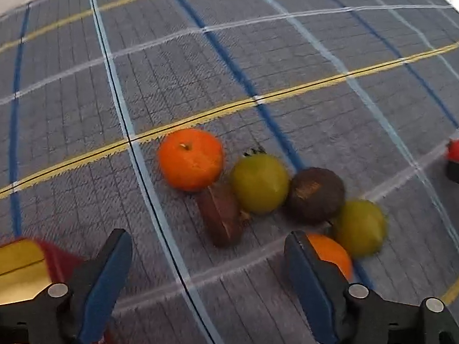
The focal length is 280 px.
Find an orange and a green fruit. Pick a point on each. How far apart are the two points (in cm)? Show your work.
Orange: pixel (188, 156), depth ≈ 16.0 cm
Green fruit: pixel (360, 226), depth ≈ 14.3 cm
Gap across the image ≈ 10.7 cm
Depth gap = 16.0 - 14.3 = 1.7 cm
Distance = √(gap across the image² + depth gap²) = √(10.7² + 1.7²) = 10.8 cm
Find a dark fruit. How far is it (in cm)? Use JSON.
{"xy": [316, 193], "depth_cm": 15.7}
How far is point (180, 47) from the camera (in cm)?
25.1
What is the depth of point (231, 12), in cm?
28.2
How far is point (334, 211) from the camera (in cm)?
15.1
